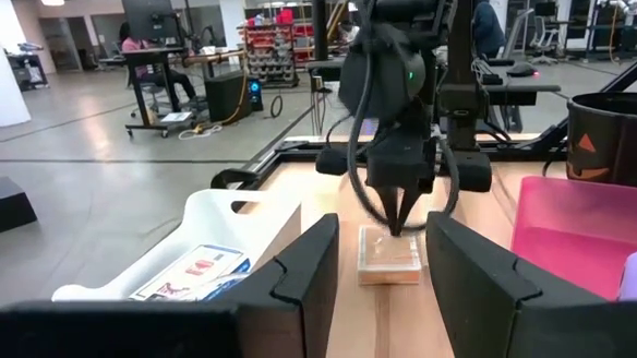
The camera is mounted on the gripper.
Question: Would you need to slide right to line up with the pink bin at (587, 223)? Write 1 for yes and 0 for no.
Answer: 1

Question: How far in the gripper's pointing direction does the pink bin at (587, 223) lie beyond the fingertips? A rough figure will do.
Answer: 28 cm

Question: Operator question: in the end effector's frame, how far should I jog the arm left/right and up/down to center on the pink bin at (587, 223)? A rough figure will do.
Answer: 28 cm right / 16 cm down

